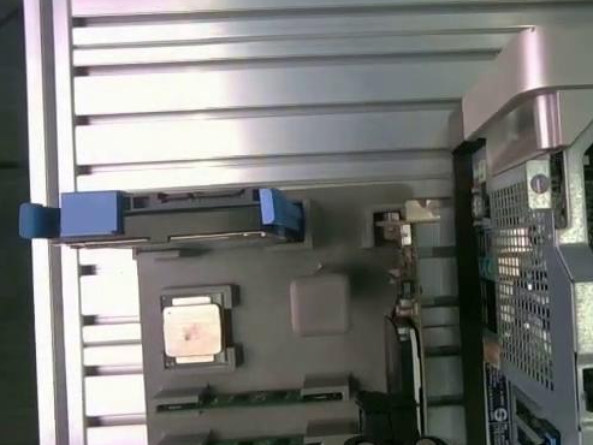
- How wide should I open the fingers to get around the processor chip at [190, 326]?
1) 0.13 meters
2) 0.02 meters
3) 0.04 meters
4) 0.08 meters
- 3
